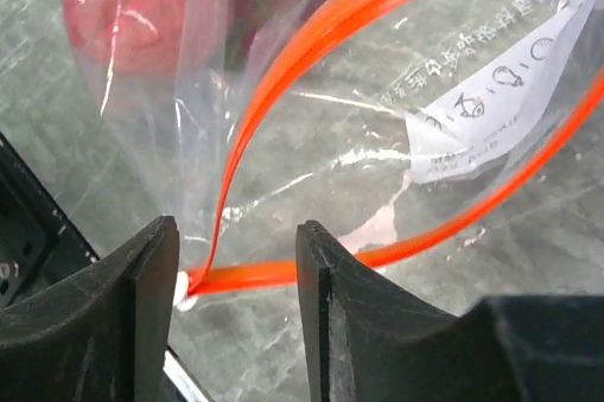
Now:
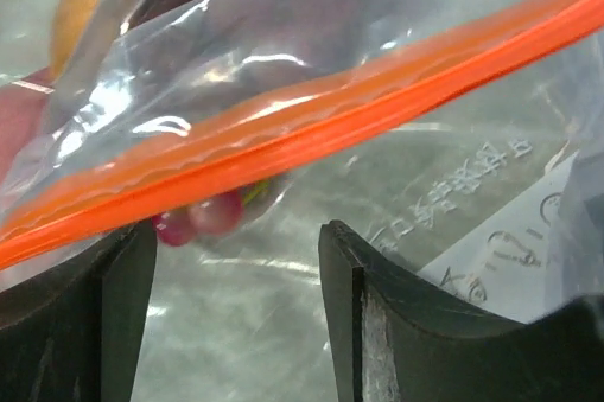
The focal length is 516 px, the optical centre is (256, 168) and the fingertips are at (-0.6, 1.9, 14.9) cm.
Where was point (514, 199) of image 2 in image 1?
[516, 44]
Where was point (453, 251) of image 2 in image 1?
[467, 83]
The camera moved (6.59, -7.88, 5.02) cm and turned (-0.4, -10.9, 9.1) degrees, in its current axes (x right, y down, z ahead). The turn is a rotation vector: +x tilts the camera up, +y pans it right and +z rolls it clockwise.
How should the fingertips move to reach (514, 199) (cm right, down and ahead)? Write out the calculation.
Same point in image 1: (516, 44)
Lens distortion: small
Without the rotation = (516, 44) rotated by (0.4, 10.9, -9.1) degrees = (627, -28)
Shift in y = -28 - 199 = -227 px
Pixels from centre = -28 - 168 = -196 px
Depth = (focal length × move down - pixels from centre × move ahead) / shift = (516 × (-7.88) - (-196) × 5.02) / (-227) = (-4066.08 - (-983.92)) / (-227) = -3082.16 / (-227) = 13.6 cm
Right of the camera = (x - centre x) × depth / focal length = (514 - 256) × 13.6 / 516 = 6.8 cm
Down from the camera = (y - centre y) × depth / focal length = (199 - 168) × 13.6 / 516 = 0.8 cm
From the fingertips = (right, down, depth) - fingertips = (6.8, 0.8, 13.6) - (-0.6, 1.9, 14.9) = (7.4, -1.1, -1.3) cm
Is that point where the fingertips would close? no
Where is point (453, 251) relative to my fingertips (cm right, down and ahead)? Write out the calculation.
Same point in image 1: (467, 83)
Lens distortion: small
Without the rotation = (467, 83) rotated by (0.4, 10.9, -9.1) degrees = (574, 26)
Shift in y = 26 - 251 = -225 px
Pixels from centre = 26 - 168 = -142 px
Depth = (focal length × move down - pixels from centre × move ahead) / shift = (516 × (-7.88) - (-142) × 5.02) / (-225) = (-4066.08 - (-712.84)) / (-225) = -3353.24 / (-225) = 14.9 cm
Right of the camera = (x - centre x) × depth / focal length = (453 - 256) × 14.9 / 516 = 5.7 cm
Down from the camera = (y - centre y) × depth / focal length = (251 - 168) × 14.9 / 516 = 2.4 cm
From the fingertips = (right, down, depth) - fingertips = (5.7, 2.4, 14.9) - (-0.6, 1.9, 14.9) = (6.3, 0.5, 0.0) cm
Is that point where the fingertips would close? no
